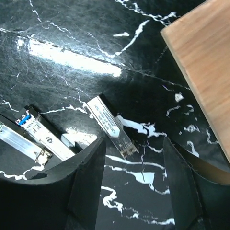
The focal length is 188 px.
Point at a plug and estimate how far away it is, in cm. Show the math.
Pixel: (111, 125)
Endpoints: (92, 99), (132, 153)
Size in the image = sqrt((132 - 92)**2 + (153 - 99)**2) = 67 px
Physical size ~ 5.5 cm
Depth = focal length * physical size / size in the image = 188 * 5.5 / 67 = 15.4 cm
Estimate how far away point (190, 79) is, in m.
0.14
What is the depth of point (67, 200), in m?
0.07
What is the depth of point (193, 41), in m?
0.13
